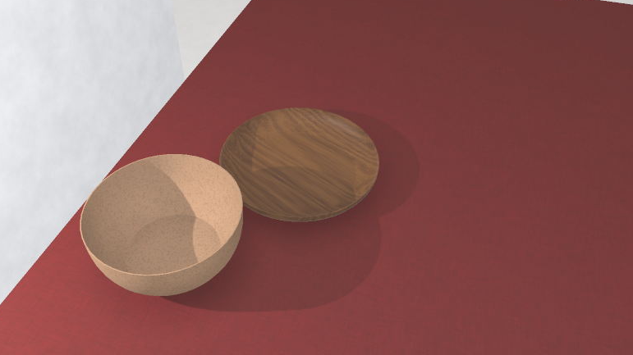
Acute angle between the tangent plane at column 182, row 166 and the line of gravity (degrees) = 4
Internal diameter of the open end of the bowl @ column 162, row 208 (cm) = 15.0
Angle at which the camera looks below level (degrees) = 45
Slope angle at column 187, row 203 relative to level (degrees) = 49
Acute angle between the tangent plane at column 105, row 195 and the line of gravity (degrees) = 5
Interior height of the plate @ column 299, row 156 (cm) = 2.2
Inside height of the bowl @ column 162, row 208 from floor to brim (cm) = 6.6
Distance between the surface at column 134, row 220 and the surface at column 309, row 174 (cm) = 20.7
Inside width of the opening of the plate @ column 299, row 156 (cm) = 18.4
